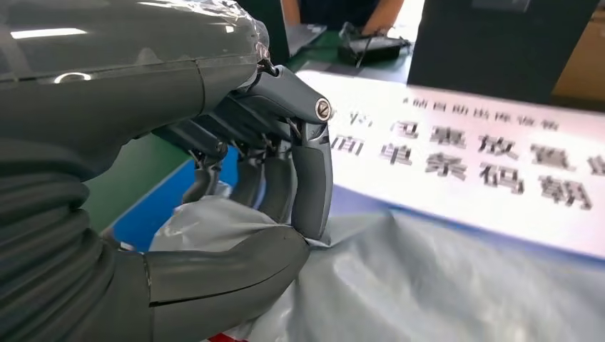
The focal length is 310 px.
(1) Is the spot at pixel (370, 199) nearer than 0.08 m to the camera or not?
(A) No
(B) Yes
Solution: (A) No
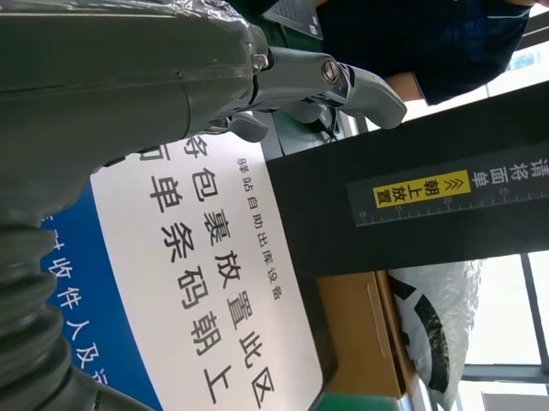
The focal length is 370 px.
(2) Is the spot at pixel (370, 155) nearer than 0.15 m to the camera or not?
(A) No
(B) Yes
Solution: (A) No
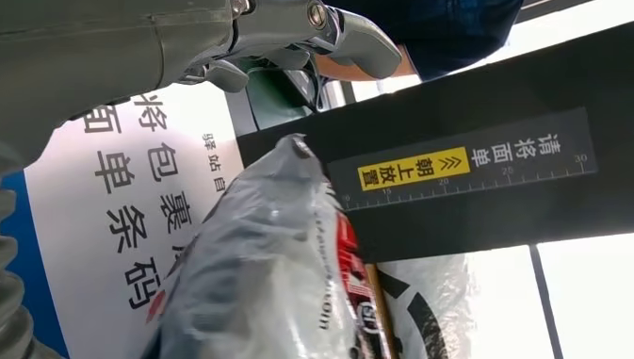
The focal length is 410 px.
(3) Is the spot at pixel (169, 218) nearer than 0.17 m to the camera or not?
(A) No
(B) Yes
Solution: (A) No
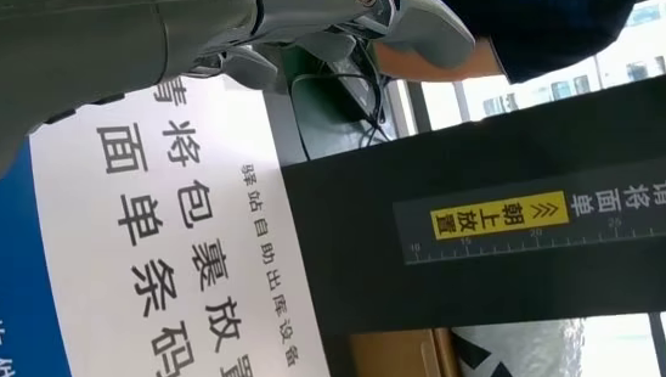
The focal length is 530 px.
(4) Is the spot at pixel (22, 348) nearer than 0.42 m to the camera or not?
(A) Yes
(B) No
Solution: (A) Yes
